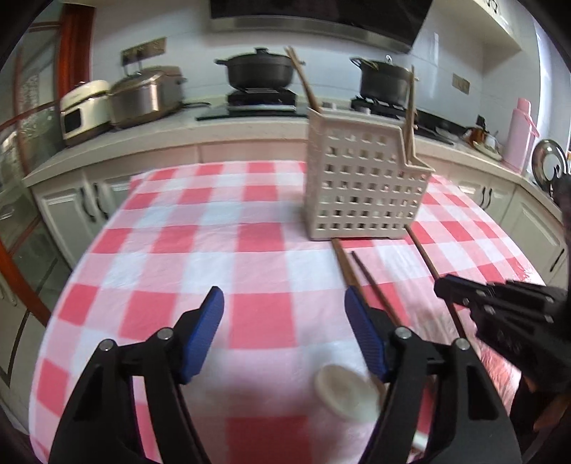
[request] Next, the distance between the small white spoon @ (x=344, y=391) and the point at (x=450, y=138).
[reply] 100.3 centimeters
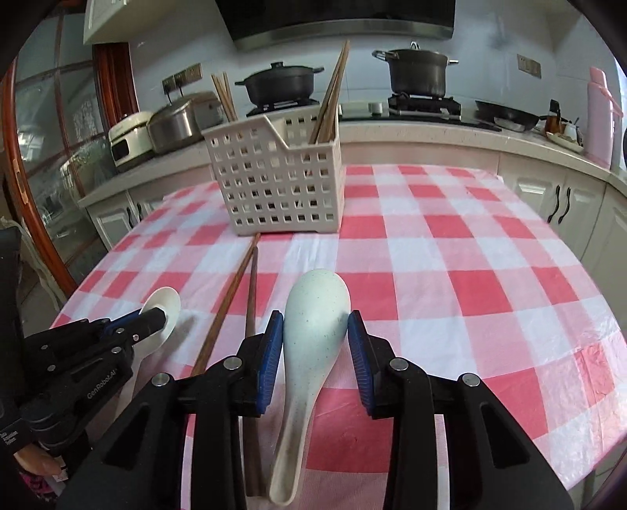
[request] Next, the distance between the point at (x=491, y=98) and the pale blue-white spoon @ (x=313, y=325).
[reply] 128.8 centimeters
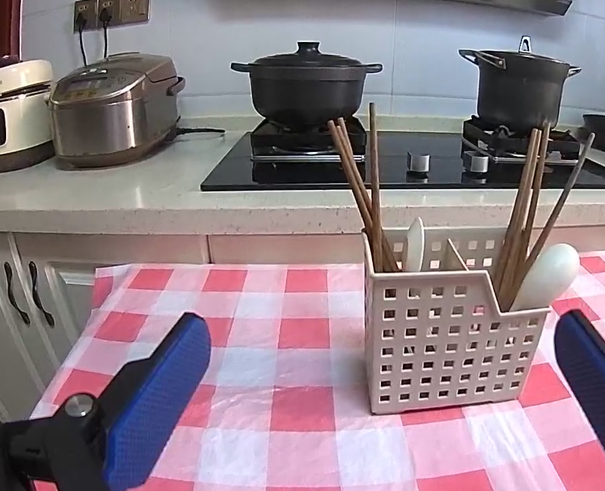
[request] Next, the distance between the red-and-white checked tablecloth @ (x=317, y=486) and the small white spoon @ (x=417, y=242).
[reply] 20.8 centimeters
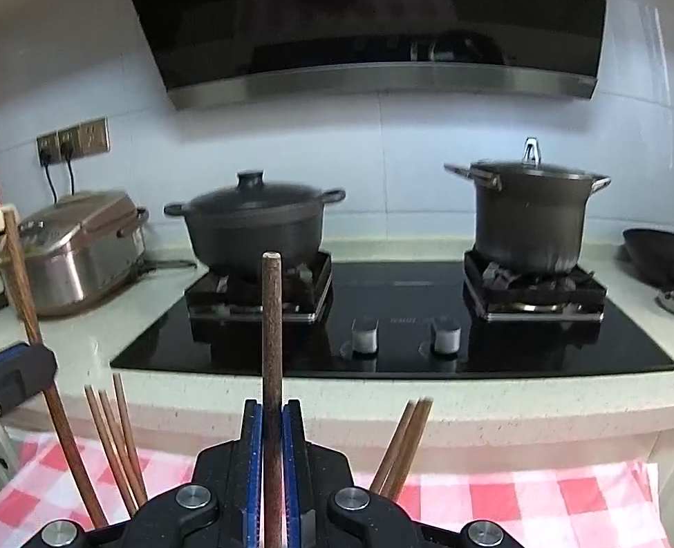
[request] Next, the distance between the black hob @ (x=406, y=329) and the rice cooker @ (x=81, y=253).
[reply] 59.1 centimeters
